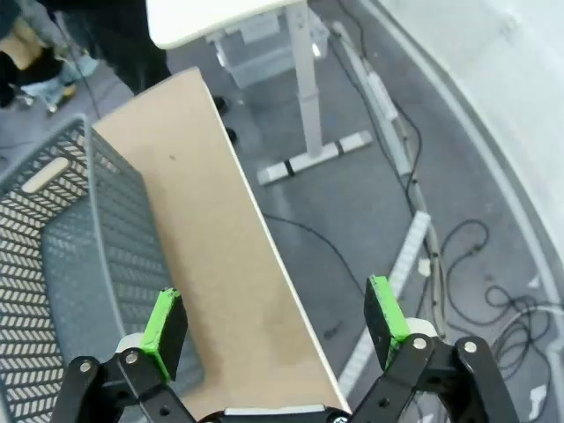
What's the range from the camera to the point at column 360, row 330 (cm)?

112.2

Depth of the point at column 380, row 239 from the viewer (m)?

1.200

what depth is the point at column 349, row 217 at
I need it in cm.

124.5

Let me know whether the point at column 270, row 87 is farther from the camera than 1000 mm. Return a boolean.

true

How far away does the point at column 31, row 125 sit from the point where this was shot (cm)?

173.5

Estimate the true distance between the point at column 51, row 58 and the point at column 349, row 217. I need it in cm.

206.5

